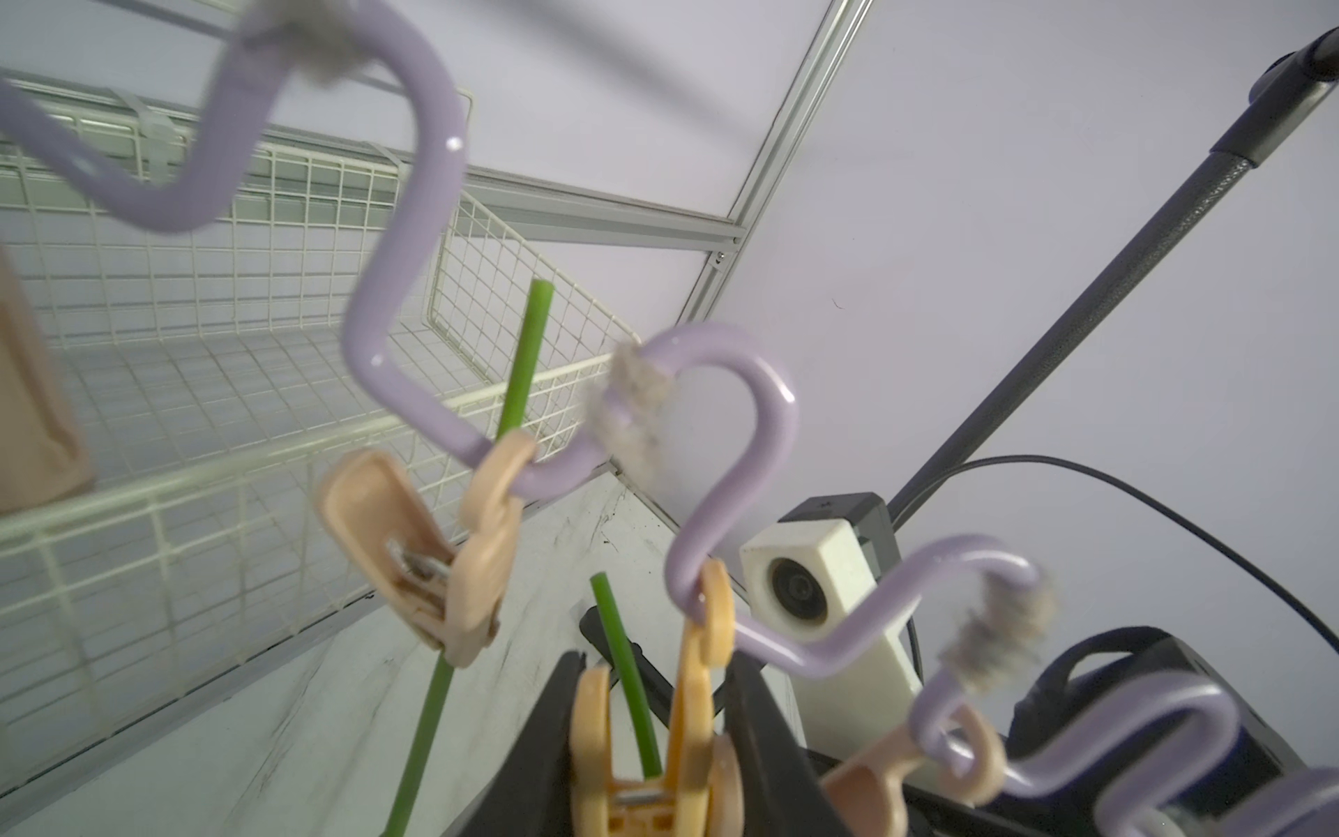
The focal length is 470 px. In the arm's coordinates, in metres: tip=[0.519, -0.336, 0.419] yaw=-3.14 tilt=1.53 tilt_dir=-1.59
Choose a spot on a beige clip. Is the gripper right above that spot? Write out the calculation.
Beige clip: pixel (690, 803)
Going straight down, the gripper lands at: (659, 678)
Gap right in the picture ~ 0.002 m
Gap up in the picture ~ -0.023 m
Picture right, in the arm's axes = (cos(yaw), sin(yaw)) = (cos(-3.14), sin(-3.14)) = (-1.000, -0.002)
Picture up, in the arm's axes = (-sin(yaw), cos(yaw)) = (0.002, -1.000)
Move = gap right * picture right + gap up * picture up = 0.002 * (-1.000, -0.002) + (-0.023) * (0.002, -1.000) = (-0.002, 0.023) m
Goal = tip + move = (0.519, -0.336) + (-0.002, 0.023) = (0.517, -0.313) m
Distance to move = sqrt((-0.002)**2 + 0.023**2) = 0.023 m
Lined up (within 0.02 m)? 0.023 >= 0.02, so no
